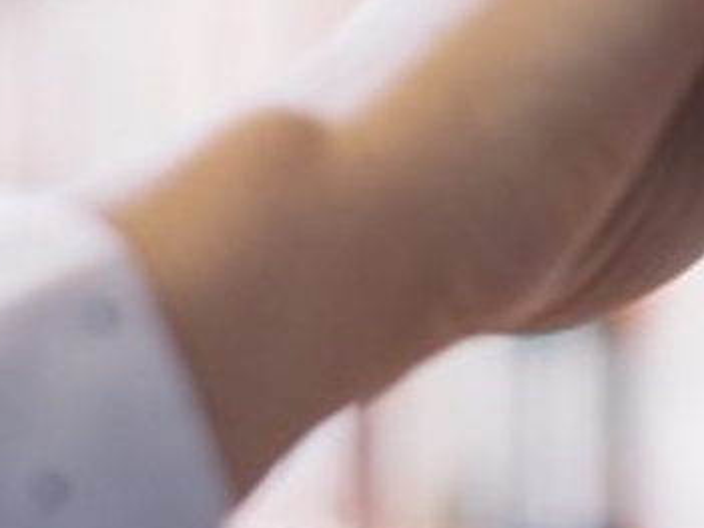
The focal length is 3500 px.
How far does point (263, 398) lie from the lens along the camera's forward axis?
2.13ft

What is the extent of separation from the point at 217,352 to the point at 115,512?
1.4 inches

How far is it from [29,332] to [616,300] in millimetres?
141

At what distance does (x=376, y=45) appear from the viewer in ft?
2.11

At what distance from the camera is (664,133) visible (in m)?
0.69

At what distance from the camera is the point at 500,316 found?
2.18 ft

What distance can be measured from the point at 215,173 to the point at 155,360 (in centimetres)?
4

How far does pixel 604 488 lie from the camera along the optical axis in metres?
1.39

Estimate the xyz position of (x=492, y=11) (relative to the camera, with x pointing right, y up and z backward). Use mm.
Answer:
(25, 45, -627)

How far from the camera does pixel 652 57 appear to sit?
630 mm

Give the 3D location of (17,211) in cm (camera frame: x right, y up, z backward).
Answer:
(-6, 1, -66)

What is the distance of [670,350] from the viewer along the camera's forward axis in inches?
48.7

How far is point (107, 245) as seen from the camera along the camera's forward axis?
2.10 feet

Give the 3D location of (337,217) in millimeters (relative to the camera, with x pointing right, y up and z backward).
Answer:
(-2, 8, -626)

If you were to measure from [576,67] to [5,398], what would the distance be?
0.12 meters

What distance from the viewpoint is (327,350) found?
64 centimetres
